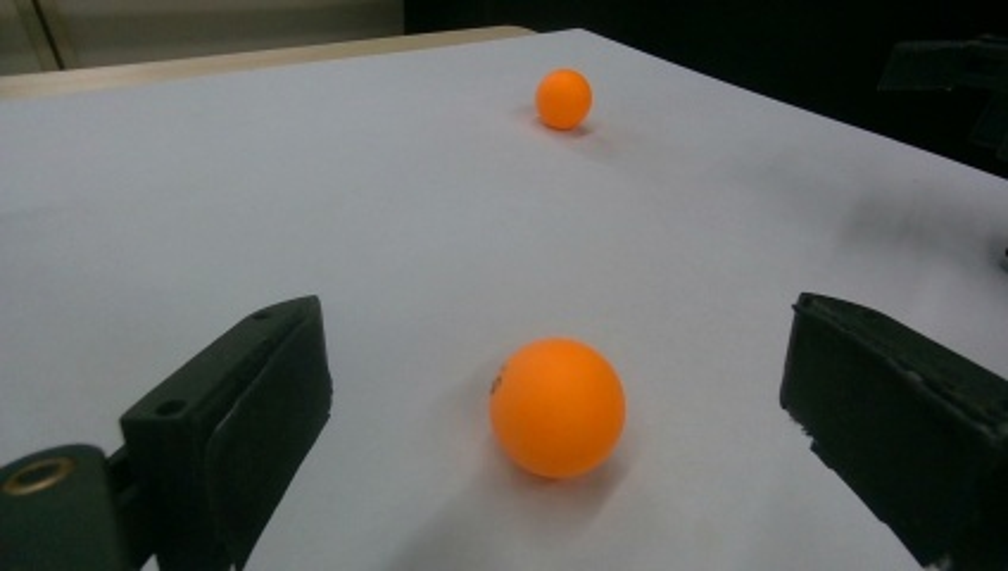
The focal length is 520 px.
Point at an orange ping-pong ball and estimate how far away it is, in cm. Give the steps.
Pixel: (557, 405)
Endpoints: (557, 339), (557, 477)
Size in the image = 477 − 339 = 138 px
Physical size ≈ 3.8 cm
Distance = focal length × physical size / size in the image = 520 × 3.8 / 138 = 14.3 cm
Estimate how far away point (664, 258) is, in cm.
26.4
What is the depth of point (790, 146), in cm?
41.8
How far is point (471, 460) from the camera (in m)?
0.160
